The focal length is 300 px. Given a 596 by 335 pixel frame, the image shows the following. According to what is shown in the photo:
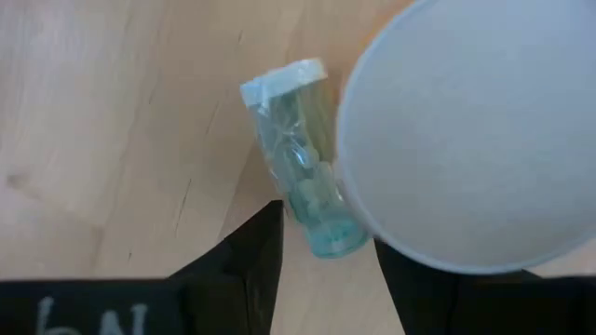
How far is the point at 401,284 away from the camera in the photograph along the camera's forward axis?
81 millimetres

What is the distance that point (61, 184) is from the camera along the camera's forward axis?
0.13 meters

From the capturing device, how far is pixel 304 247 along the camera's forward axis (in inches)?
4.81

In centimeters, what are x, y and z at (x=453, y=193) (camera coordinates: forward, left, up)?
(4.8, -2.5, -0.4)

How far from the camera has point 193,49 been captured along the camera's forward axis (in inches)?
4.36

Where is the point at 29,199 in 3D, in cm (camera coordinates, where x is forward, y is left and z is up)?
(12.8, 11.5, -1.5)

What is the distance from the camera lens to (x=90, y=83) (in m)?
0.12

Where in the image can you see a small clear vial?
(298, 159)

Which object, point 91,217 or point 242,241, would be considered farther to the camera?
point 91,217

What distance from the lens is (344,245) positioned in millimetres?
99

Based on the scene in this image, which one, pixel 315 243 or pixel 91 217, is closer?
pixel 315 243

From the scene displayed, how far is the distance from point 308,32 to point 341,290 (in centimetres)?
10.2

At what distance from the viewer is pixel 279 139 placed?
94 millimetres

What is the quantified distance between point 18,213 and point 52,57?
0.230 feet

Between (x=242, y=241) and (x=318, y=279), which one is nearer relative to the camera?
(x=242, y=241)

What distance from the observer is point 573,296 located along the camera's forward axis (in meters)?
0.04

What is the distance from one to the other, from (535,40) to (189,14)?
105 mm

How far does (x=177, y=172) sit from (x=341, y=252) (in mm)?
71
